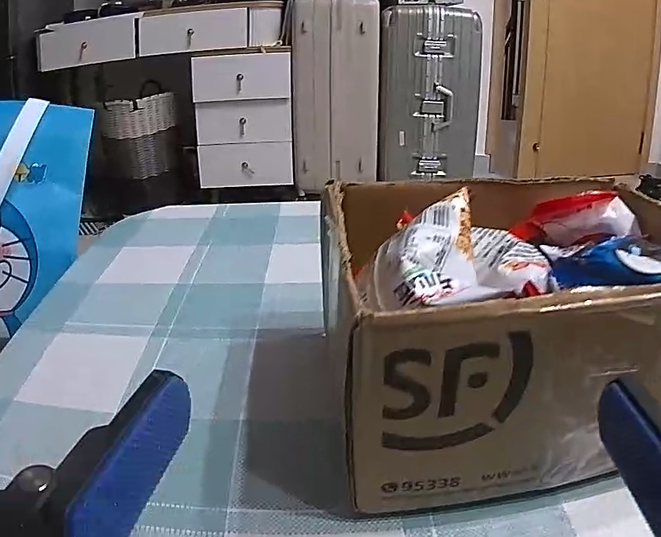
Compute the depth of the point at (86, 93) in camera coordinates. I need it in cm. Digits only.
192.7

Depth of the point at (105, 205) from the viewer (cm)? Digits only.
191.5

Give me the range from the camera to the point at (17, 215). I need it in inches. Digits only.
16.9

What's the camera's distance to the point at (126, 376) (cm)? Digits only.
29.4

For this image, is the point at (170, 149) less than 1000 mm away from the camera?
No

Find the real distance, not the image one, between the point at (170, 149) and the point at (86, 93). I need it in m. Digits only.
0.564

